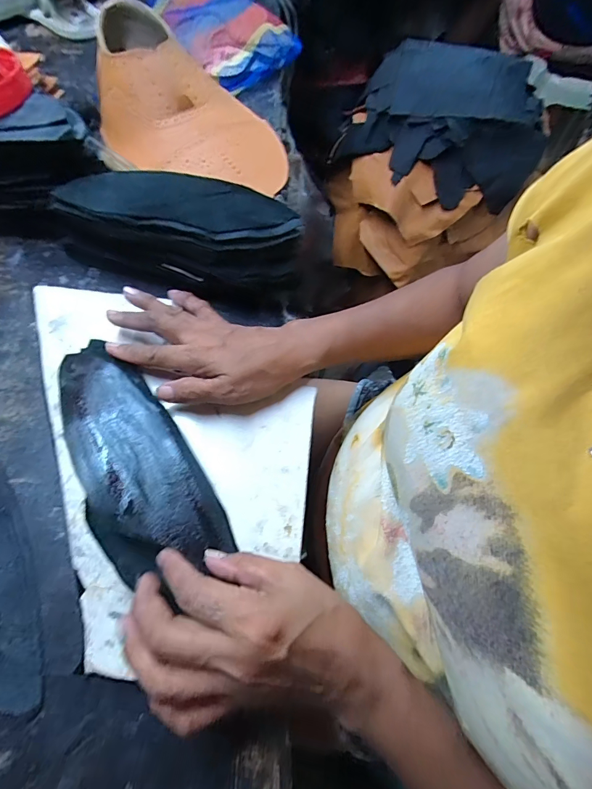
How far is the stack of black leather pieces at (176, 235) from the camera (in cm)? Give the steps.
Edge pixels: (50, 207), (297, 256)
Real size: about 25.2 cm
Size in pixels = sqrt((297 - 50)^2 + (256 - 207)^2) = 252 px
Focal length: about 380 px
Distance from the camera = focal length * real size / size in pixels = 380 * 25.2 / 252 = 38.0 cm
